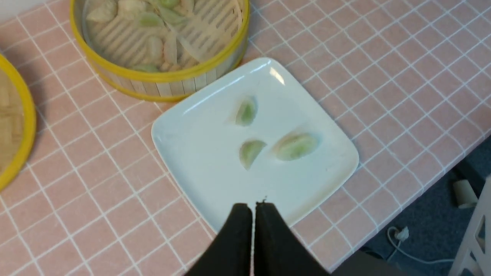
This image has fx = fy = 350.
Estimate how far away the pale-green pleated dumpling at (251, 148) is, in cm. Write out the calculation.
True size ≈ 4.2 cm
Edge pixels: (241, 163), (257, 140)
Apparent size = sqrt((257 - 241)^2 + (163 - 140)^2) = 28 px
Distance = focal length * true size / apparent size = 350 * 4.2 / 28 = 52.5 cm
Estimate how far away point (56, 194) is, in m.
0.46
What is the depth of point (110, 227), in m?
0.45
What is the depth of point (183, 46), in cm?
52.1
